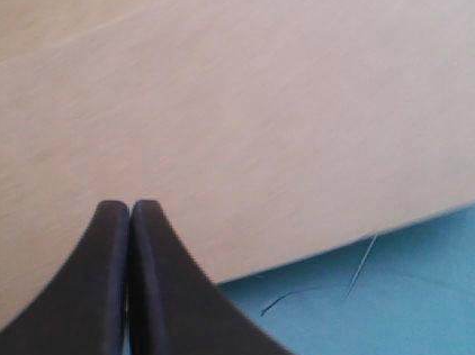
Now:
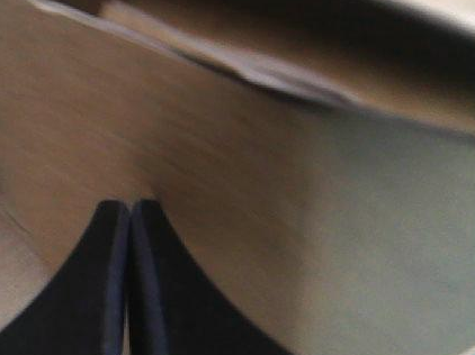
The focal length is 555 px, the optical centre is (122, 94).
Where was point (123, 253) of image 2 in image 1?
on the gripper
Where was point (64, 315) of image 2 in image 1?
on the gripper
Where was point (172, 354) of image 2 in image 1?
on the gripper
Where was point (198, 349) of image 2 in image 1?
on the gripper
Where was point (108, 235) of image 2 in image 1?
on the gripper
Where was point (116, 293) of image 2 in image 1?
on the gripper
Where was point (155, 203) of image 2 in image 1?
on the gripper
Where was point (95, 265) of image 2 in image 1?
on the gripper
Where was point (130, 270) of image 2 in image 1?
on the gripper
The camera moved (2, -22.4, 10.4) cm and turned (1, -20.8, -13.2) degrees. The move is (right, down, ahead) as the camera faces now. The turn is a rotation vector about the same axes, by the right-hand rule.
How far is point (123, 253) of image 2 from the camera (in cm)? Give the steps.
In image 1: it moves with the camera, so can't triangulate
Depth ≈ 9.6 cm
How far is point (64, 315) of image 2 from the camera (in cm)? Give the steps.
In image 1: it moves with the camera, so can't triangulate
Depth ≈ 7.6 cm
